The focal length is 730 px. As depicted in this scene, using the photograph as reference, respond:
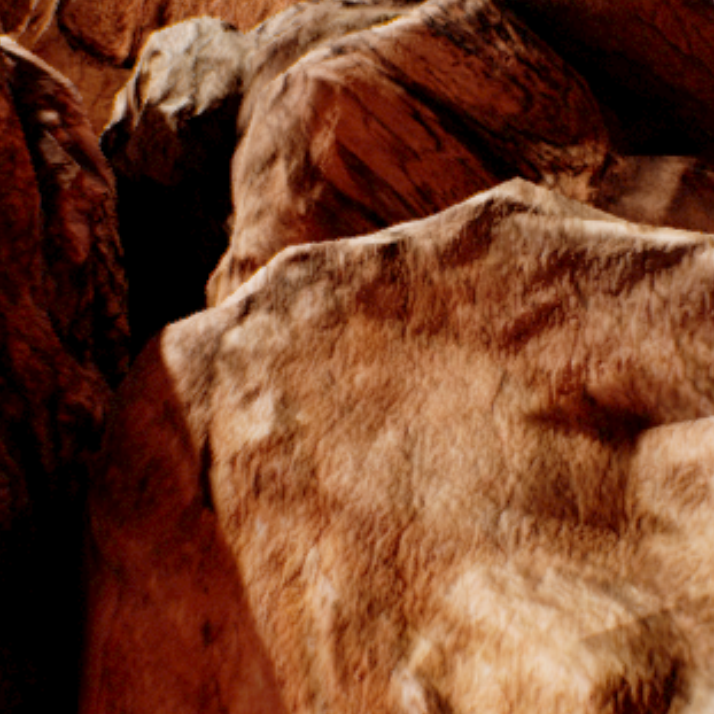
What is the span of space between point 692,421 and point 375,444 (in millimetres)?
2160

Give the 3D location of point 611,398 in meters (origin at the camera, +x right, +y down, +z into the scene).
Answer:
(1.70, 0.26, 4.71)

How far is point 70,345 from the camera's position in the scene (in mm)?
9251

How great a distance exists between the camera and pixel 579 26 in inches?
412

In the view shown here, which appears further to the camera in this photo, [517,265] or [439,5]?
[439,5]

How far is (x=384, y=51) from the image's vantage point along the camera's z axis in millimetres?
9899

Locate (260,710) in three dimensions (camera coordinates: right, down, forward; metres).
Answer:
(-0.56, 2.20, 4.93)

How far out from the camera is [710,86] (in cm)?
1030

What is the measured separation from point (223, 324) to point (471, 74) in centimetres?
623

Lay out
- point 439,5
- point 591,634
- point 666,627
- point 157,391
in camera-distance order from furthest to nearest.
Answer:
point 439,5
point 157,391
point 591,634
point 666,627

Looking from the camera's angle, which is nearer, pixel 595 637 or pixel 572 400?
pixel 595 637

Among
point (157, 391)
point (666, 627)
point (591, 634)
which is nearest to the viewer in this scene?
point (666, 627)

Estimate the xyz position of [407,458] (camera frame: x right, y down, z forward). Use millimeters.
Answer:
(385, 687, 5193)

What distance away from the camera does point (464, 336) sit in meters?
5.46

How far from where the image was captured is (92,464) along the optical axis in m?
8.21

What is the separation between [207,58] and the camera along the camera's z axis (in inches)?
565

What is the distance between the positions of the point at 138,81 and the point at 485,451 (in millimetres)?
13713

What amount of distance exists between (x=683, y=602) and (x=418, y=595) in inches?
64.1

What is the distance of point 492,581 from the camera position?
4.54 m

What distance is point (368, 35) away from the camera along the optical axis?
1008 cm

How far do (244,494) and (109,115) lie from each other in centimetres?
2977

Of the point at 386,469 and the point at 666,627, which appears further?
the point at 386,469

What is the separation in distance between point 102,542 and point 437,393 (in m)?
2.71
